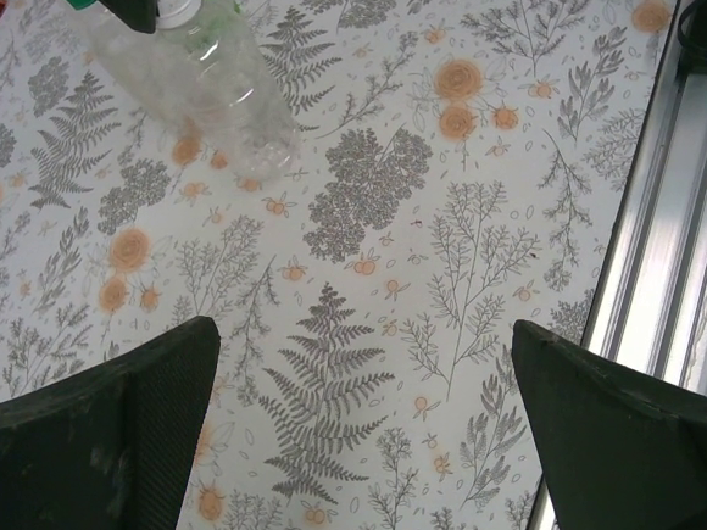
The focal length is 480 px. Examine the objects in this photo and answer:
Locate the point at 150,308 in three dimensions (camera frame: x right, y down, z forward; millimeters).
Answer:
(-174, 38, 410)

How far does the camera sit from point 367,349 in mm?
357

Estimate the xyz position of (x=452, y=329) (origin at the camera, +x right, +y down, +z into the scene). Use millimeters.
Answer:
(72, 47, 347)

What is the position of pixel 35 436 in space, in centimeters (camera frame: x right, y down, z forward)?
(-4.7, 2.6, 7.1)

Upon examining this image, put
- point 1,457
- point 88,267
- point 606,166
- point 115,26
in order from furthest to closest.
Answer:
point 88,267, point 606,166, point 115,26, point 1,457

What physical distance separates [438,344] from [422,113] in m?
0.194

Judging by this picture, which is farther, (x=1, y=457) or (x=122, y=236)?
(x=122, y=236)

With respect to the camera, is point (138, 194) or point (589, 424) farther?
point (138, 194)

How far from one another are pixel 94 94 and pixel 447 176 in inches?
15.02

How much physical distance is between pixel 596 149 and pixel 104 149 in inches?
17.65

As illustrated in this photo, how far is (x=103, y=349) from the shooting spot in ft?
1.344

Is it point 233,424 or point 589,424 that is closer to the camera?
point 589,424

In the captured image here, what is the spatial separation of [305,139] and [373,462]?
27.1cm

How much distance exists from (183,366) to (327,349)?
0.245 metres

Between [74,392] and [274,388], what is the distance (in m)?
0.285

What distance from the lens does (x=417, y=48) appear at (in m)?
0.423

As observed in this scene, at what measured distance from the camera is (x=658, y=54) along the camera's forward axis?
0.370 m

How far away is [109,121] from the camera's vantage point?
48.3 centimetres

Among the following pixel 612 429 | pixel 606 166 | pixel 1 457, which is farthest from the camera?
pixel 606 166

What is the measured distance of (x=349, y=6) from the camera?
45.4 centimetres

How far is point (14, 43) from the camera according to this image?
55.3 centimetres

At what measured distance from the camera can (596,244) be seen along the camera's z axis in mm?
340

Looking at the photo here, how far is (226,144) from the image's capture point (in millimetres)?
372
